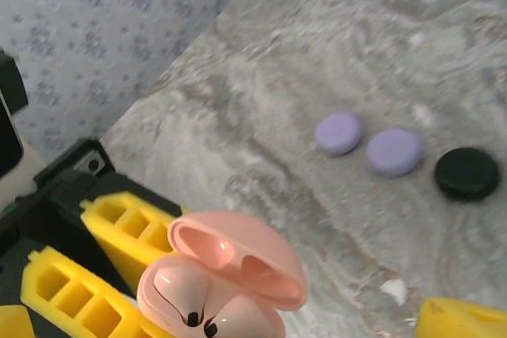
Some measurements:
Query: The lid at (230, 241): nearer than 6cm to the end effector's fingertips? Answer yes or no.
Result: Yes.
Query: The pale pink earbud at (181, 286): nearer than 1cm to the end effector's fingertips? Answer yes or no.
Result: No.
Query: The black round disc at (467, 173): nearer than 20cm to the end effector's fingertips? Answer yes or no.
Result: No.
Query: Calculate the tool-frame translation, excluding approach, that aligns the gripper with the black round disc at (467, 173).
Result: Right: 20.5cm, then down: 6.7cm.
